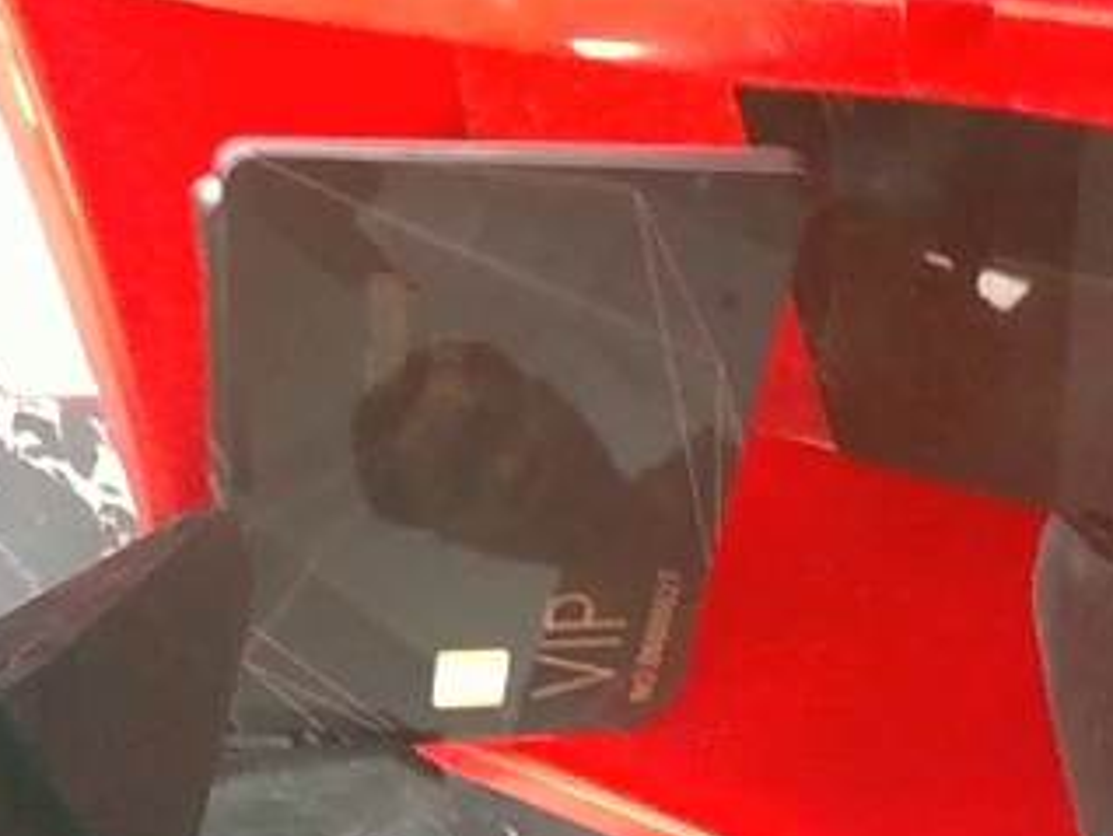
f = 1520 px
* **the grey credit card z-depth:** 14.7 centimetres
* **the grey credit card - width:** 5.5 centimetres
